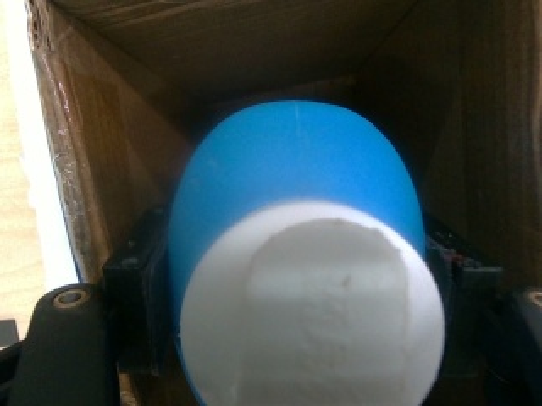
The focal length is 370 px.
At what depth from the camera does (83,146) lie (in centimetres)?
7.6

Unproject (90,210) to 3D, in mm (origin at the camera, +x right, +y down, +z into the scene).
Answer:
(-39, 2, 78)

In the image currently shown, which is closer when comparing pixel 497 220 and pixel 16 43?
pixel 497 220

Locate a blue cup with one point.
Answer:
[293,198]

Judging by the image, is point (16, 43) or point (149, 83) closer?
point (149, 83)

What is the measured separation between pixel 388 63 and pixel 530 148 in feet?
0.307

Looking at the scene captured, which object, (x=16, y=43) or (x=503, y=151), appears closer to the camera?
(x=503, y=151)

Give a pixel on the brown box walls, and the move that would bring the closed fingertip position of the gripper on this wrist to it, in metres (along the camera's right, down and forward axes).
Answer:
[100, 144], offset (-0.042, -0.021, -0.029)

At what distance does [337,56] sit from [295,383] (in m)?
0.151

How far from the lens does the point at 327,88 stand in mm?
225

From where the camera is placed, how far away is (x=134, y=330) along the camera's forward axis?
0.224 feet

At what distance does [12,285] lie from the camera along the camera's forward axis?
274 millimetres

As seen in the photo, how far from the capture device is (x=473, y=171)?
0.319 ft

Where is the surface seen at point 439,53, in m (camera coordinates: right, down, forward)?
(0.048, -0.043, 0.109)

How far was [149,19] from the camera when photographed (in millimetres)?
89

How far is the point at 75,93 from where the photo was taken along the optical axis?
76mm

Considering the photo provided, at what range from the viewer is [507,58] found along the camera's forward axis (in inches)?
3.13

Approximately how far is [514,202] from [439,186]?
35 millimetres

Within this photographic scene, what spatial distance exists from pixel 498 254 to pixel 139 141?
97 mm
